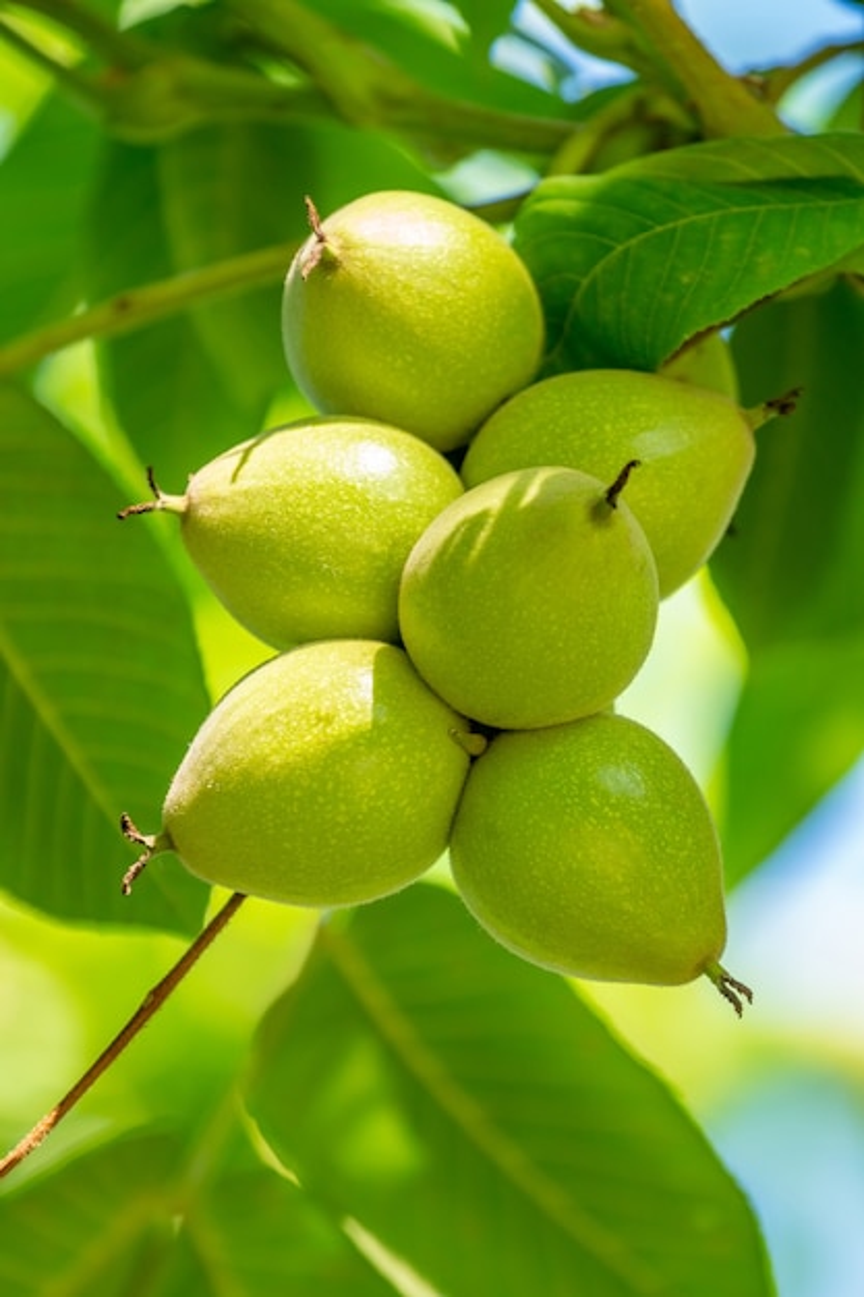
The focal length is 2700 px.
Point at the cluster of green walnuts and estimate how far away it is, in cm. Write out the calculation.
Location: (458, 610)
Edges: (402, 193), (508, 945)
Apparent span = sqrt((508 - 402)**2 + (945 - 193)**2) = 759 px
Physical span ~ 11.3 cm
Distance = focal length * physical span / apparent span = 2700 * 11.3 / 759 = 40.2 cm
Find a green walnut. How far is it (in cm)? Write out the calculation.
Location: (318, 777)
Edges: (127, 873), (458, 715)
Apparent span = sqrt((458 - 127)**2 + (873 - 715)**2) = 367 px
Physical span ~ 5.4 cm
Distance = focal length * physical span / apparent span = 2700 * 5.4 / 367 = 39.7 cm
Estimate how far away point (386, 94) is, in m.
0.54
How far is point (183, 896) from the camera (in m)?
0.48
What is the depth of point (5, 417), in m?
0.51
